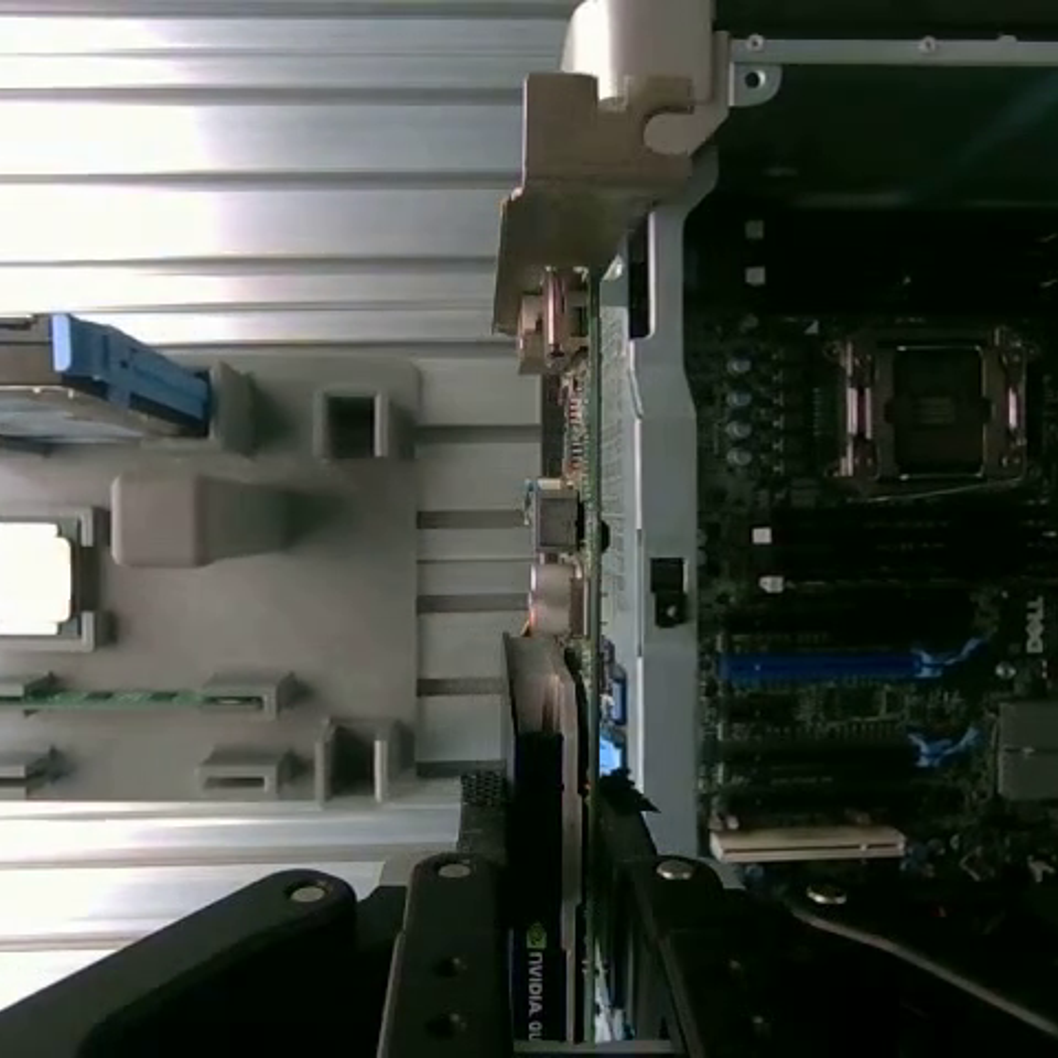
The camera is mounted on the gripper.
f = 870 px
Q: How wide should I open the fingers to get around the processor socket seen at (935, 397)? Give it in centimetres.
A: Probably around 8.5 centimetres.
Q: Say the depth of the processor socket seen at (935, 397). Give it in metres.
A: Approximately 0.396 metres.
